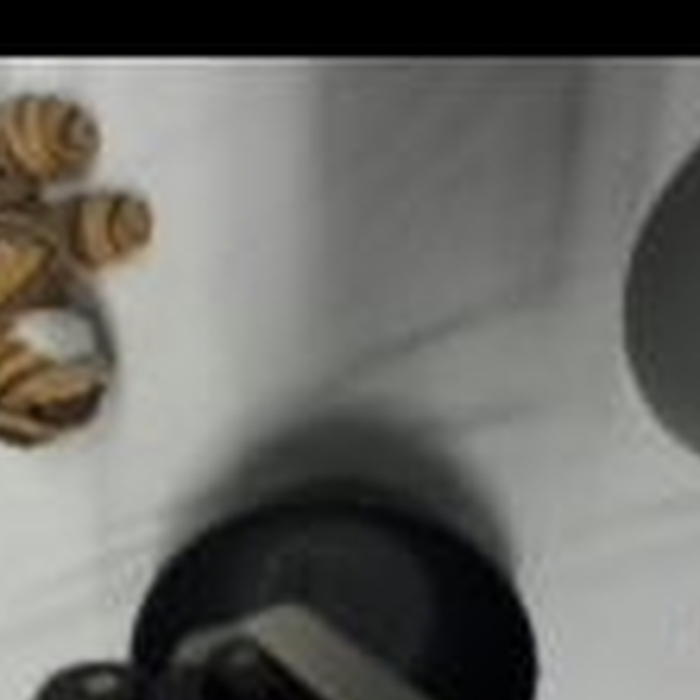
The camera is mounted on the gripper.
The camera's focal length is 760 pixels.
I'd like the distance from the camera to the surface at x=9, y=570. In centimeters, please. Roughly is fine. Maybe 37 cm.
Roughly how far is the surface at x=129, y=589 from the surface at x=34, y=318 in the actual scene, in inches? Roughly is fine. About 6 in apart.
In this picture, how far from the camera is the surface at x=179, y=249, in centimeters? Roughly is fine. Depth: 34 cm.
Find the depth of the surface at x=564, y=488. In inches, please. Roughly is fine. It's roughly 14 in from the lens.
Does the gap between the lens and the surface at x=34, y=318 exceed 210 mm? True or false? True.
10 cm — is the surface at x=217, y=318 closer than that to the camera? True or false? False.
